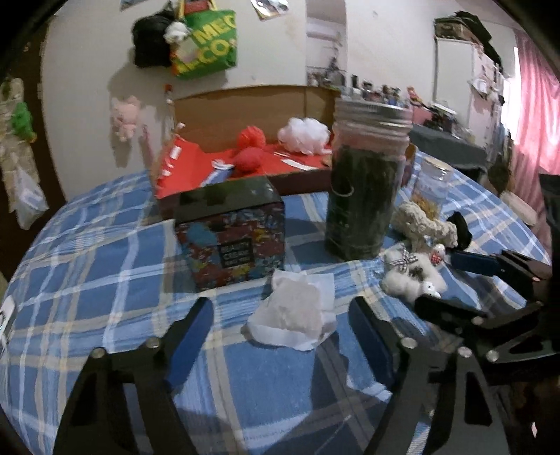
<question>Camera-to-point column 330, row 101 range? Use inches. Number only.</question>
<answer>16.3</answer>
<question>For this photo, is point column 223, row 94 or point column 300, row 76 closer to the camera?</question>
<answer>point column 223, row 94</answer>
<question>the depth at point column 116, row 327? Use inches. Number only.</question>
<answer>4.6</answer>
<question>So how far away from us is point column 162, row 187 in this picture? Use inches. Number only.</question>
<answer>8.8</answer>
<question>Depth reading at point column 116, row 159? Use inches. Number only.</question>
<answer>37.9</answer>
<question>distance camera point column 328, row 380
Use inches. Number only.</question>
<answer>4.1</answer>
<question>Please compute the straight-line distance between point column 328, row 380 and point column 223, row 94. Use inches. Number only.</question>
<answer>18.7</answer>
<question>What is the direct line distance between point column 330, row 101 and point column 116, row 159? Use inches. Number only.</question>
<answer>49.8</answer>
